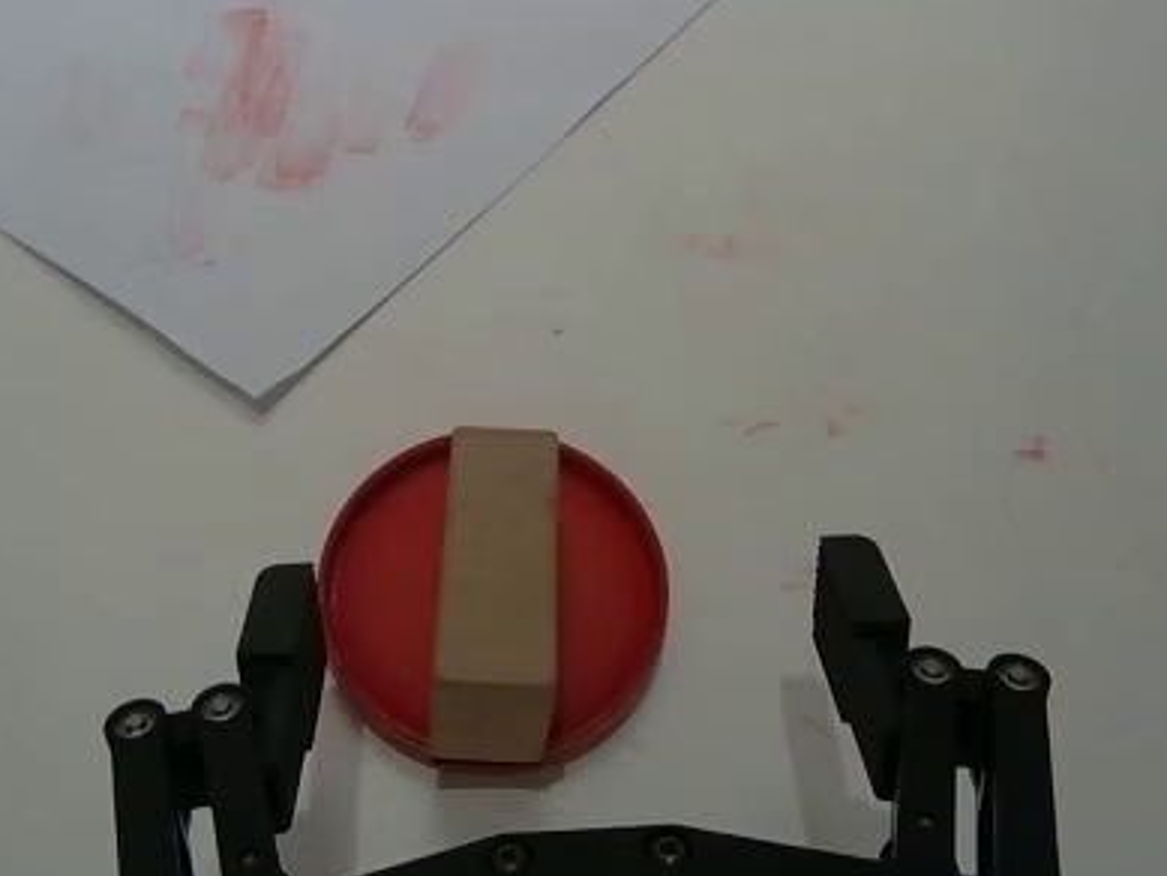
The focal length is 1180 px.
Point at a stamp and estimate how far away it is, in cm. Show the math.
Location: (493, 595)
Endpoints: (491, 760), (509, 430)
Apparent size = sqrt((509 - 491)^2 + (760 - 430)^2) = 330 px
Physical size: about 5.4 cm
Depth = focal length * physical size / apparent size = 1180 * 5.4 / 330 = 19.3 cm
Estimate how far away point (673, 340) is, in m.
0.263
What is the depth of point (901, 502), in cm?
24.2
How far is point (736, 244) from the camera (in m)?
0.282
